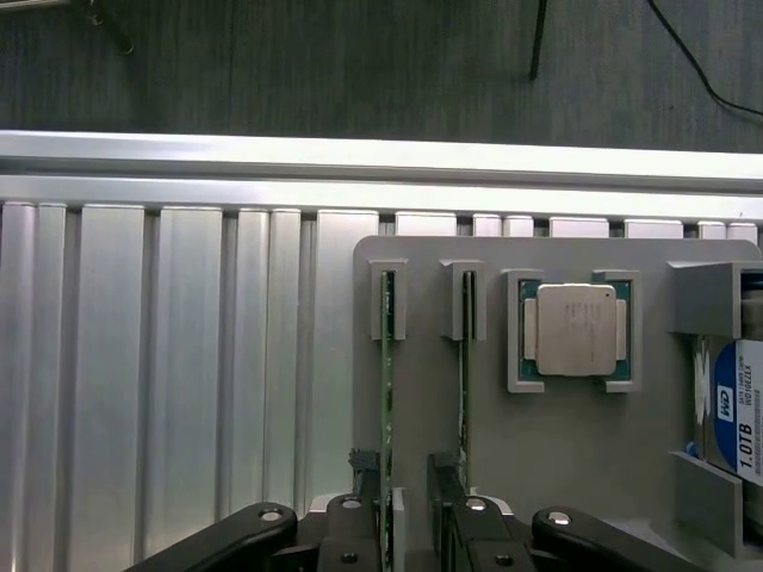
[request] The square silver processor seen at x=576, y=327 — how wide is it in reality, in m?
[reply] Looks like 0.038 meters.
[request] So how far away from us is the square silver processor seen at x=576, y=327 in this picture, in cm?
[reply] The camera is 21.9 centimeters from the square silver processor seen at x=576, y=327.
